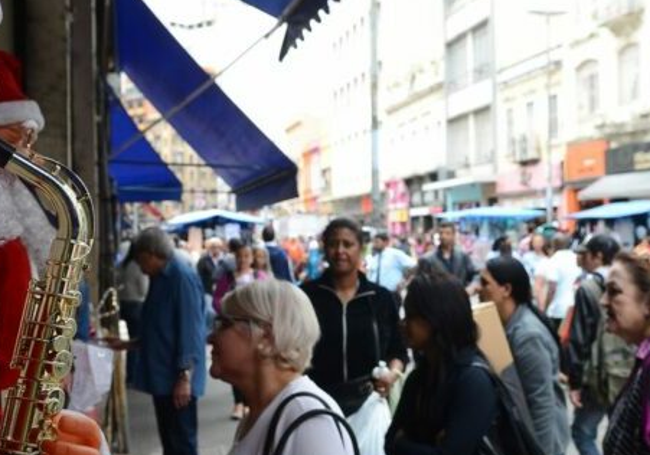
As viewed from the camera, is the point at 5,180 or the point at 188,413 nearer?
the point at 5,180

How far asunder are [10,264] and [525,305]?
3.55 metres

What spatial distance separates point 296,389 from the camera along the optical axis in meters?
2.53

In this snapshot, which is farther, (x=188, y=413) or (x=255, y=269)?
(x=255, y=269)

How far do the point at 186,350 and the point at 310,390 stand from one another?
12.3 ft

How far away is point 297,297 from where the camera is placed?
9.26 ft

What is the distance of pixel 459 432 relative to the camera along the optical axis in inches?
125

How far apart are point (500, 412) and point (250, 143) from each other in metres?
7.24

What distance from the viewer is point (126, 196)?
17.0m

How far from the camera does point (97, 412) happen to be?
177 inches

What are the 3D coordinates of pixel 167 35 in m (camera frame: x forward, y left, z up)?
(8.99, 1.58, 1.93)

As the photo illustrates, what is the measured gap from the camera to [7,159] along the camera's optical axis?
5.15ft

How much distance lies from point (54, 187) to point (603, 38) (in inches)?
1210

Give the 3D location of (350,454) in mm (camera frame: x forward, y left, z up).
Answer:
(2413, -70, -616)

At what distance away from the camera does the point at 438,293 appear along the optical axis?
3.56 m

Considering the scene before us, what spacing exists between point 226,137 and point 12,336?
8.87 m

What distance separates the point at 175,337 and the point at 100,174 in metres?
2.28

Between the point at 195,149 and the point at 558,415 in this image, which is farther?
the point at 195,149

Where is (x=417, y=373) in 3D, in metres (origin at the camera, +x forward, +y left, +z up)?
(3.57, -0.37, -0.58)

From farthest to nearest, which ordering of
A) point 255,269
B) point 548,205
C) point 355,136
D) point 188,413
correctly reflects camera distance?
point 355,136 > point 548,205 > point 255,269 > point 188,413

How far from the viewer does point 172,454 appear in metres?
6.02

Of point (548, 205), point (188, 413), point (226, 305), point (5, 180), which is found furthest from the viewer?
point (548, 205)

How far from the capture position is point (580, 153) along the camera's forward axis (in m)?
31.4
